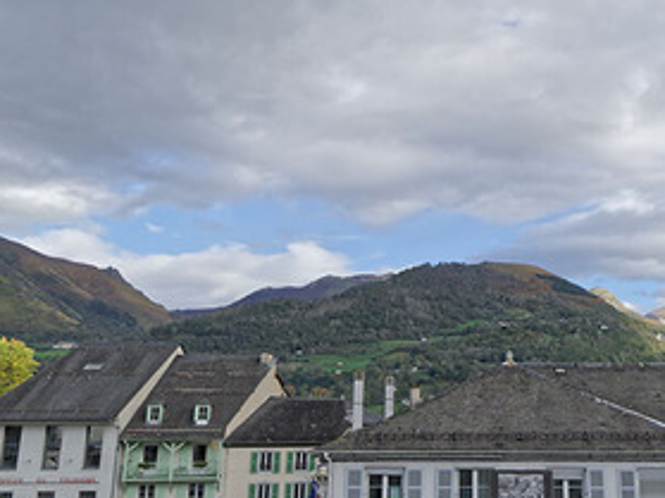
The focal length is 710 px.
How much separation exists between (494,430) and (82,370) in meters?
35.6

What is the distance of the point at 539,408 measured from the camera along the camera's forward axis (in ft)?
90.1

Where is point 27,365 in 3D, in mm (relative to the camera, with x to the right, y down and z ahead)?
(-25187, 10275, 66926)

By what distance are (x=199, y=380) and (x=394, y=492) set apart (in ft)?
95.3

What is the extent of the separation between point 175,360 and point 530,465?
35829 millimetres

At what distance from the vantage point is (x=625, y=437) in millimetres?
25048

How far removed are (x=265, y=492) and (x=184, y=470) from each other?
5.58 meters

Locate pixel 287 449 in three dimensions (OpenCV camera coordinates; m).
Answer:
(-2.57, 13.80, 49.64)

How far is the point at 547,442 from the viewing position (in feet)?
83.3

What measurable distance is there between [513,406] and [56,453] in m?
32.5

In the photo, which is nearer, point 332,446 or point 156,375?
point 332,446

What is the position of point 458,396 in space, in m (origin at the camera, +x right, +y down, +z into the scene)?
(5.48, 6.26, 29.16)

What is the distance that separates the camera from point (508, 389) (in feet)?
95.8

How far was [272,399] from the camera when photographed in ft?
178

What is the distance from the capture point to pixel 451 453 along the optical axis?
1014 inches

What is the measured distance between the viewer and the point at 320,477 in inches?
1444

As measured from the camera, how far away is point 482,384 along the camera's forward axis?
97.6 ft

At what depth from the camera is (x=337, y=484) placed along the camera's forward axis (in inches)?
1051

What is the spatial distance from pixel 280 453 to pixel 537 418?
1041 inches

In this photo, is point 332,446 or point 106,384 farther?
point 106,384
